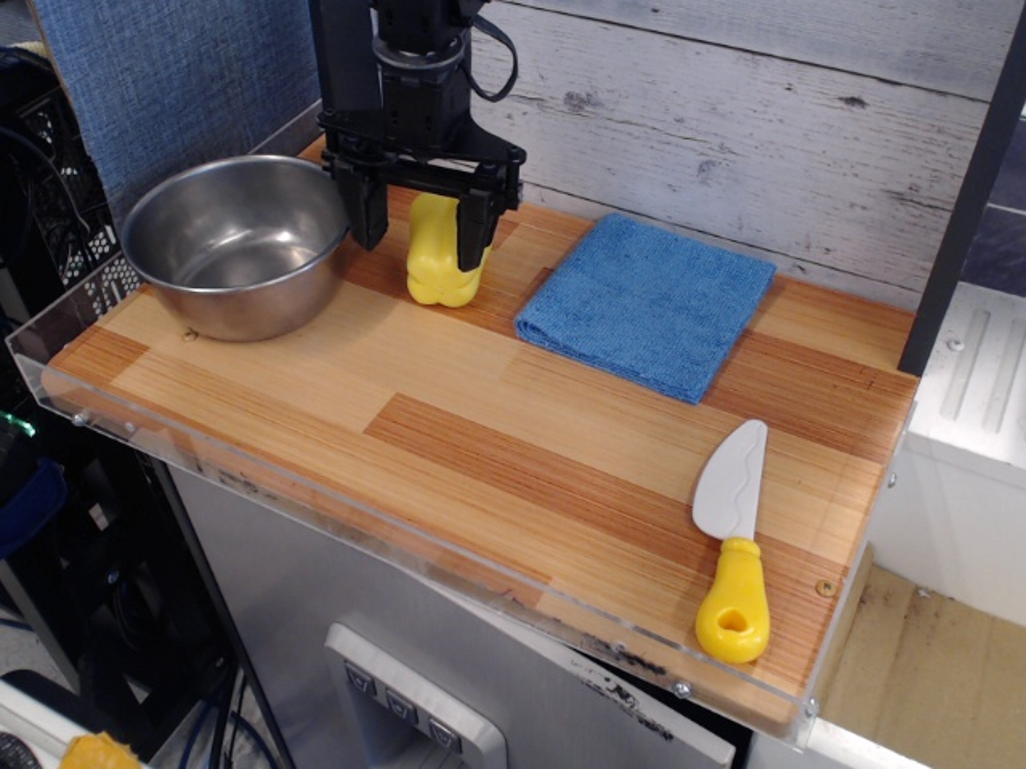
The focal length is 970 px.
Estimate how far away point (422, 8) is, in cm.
40.4
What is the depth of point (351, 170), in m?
0.468
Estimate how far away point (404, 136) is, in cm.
45.0
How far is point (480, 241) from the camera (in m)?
0.476
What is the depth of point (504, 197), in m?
0.465
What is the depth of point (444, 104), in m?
0.440
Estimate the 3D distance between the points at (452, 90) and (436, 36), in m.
0.037
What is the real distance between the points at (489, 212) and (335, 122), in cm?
8.5
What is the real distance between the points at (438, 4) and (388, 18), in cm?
2.4
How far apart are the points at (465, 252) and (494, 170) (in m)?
0.044
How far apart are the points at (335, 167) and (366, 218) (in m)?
0.031
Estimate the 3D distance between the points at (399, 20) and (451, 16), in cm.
2.2
